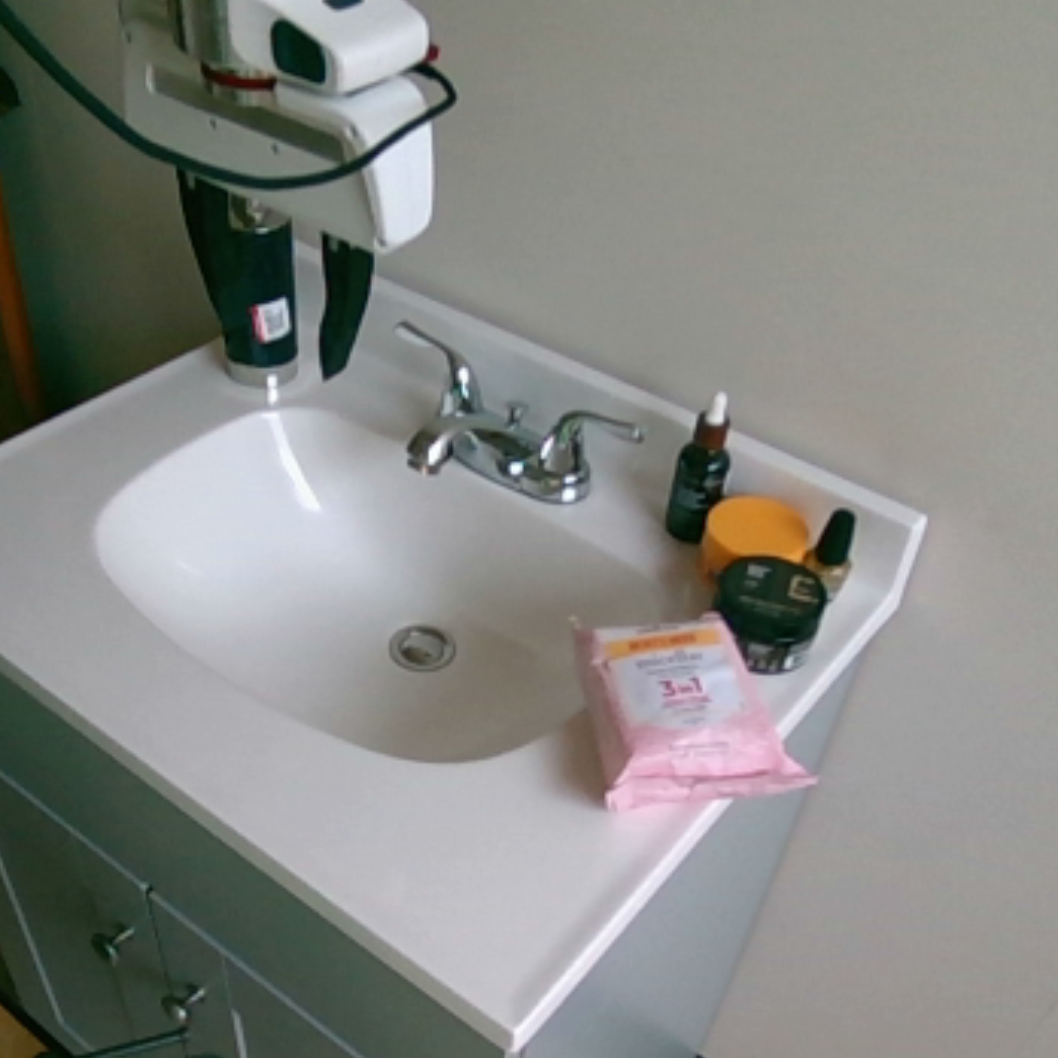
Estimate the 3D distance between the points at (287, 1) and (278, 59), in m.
0.03
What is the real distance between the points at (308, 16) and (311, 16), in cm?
0.1
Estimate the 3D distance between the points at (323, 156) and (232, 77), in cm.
5.7
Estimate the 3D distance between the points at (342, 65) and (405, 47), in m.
0.04
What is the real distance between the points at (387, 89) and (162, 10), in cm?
15.0
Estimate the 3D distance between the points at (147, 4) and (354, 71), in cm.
16.9
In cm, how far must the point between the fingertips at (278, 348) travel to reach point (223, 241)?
6.7
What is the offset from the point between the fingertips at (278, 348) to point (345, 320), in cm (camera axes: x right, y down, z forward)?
4.5, -0.1, -5.0
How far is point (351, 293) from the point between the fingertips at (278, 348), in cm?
8.0
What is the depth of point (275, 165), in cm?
62.2
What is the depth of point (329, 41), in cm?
54.2
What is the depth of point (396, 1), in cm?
57.2
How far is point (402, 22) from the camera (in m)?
0.56
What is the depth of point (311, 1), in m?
0.55
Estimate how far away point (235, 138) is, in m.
0.63
